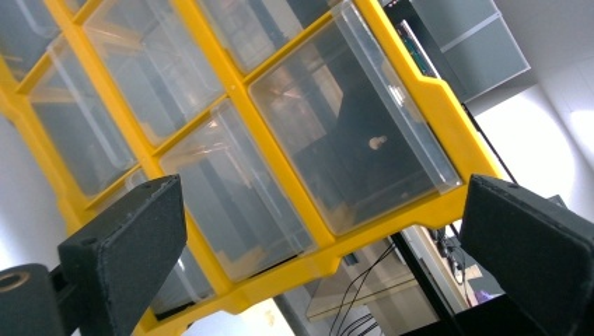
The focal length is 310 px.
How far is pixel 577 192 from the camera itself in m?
3.16

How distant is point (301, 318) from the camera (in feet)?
5.00

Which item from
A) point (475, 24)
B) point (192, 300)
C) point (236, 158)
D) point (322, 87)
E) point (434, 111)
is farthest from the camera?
point (475, 24)

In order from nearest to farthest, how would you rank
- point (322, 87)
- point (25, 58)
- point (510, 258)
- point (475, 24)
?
1. point (510, 258)
2. point (322, 87)
3. point (25, 58)
4. point (475, 24)

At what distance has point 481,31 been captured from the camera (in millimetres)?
1757

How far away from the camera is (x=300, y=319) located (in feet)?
4.94

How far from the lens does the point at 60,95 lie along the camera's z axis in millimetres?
259

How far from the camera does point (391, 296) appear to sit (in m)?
1.33

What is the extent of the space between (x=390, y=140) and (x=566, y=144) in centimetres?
403.6

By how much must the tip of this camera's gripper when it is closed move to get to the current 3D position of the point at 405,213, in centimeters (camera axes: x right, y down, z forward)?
(5.3, 1.7, 5.9)

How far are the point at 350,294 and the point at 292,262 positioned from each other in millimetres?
1386

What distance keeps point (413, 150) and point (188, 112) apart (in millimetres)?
155

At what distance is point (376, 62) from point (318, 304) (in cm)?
161.8

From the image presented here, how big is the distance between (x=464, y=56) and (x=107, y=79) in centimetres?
204.3

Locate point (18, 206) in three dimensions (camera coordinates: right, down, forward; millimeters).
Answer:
(-227, 31, 248)

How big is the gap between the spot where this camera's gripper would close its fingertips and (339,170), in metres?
0.08

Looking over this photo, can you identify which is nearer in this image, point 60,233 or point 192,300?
point 192,300

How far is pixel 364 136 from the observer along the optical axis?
17.9 centimetres

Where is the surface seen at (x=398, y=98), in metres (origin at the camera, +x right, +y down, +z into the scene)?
(0.055, -0.037, 0.161)

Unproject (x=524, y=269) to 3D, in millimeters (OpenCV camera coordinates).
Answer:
(56, 25, 74)

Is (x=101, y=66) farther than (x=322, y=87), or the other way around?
(x=101, y=66)

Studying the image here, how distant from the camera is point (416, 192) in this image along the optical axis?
6.80 inches

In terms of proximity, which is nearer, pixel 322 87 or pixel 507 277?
pixel 507 277

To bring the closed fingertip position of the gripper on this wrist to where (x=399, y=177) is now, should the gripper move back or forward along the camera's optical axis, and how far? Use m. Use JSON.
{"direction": "forward", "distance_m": 0.063}

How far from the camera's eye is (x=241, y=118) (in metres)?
0.20

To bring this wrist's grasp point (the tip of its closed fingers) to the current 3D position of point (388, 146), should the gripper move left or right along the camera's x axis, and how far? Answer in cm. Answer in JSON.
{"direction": "right", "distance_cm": 4.5}

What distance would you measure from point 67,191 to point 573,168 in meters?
4.21
